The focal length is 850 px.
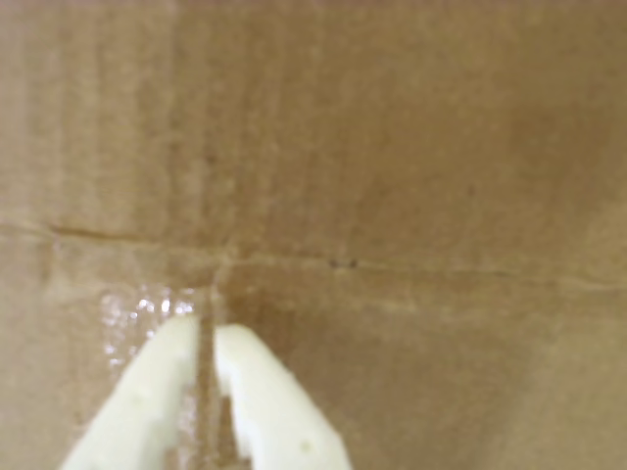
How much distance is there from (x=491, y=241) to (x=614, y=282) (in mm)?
17

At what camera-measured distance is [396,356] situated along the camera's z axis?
0.353ft

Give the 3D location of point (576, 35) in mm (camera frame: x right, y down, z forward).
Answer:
(29, -21, 93)

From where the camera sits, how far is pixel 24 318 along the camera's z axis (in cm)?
10.0

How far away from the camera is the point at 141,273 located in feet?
0.325

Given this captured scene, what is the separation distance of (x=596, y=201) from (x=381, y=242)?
2.6 cm

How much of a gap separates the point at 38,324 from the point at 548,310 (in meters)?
0.063

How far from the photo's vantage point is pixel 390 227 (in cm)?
10.0

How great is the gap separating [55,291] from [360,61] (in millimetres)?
45

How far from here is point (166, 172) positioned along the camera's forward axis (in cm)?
9.5

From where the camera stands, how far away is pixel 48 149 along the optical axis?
0.306ft

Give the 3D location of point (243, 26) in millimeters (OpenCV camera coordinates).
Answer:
(-8, -21, 90)

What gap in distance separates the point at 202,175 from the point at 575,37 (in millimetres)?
44

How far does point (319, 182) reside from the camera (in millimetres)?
97

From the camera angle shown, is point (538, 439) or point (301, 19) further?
point (538, 439)

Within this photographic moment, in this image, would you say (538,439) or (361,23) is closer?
(361,23)

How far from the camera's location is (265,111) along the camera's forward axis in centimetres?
9.3

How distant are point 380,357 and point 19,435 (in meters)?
0.048

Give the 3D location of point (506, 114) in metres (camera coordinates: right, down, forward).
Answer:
(0.022, -0.013, 0.095)

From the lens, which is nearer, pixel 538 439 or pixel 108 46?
pixel 108 46

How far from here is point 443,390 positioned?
0.363 feet
